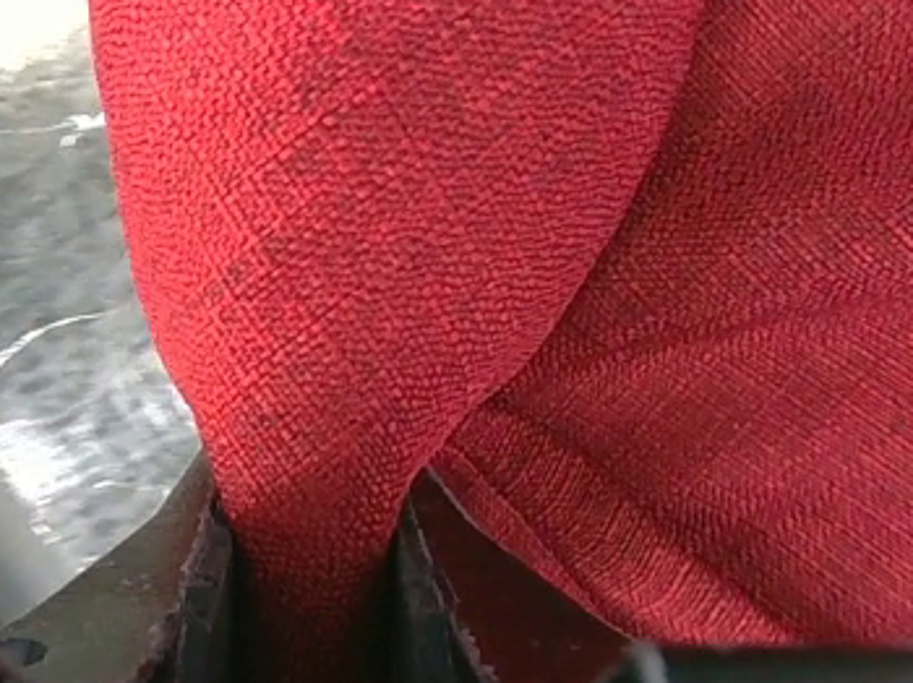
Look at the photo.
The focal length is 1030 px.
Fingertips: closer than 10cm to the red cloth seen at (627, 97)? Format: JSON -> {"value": true}
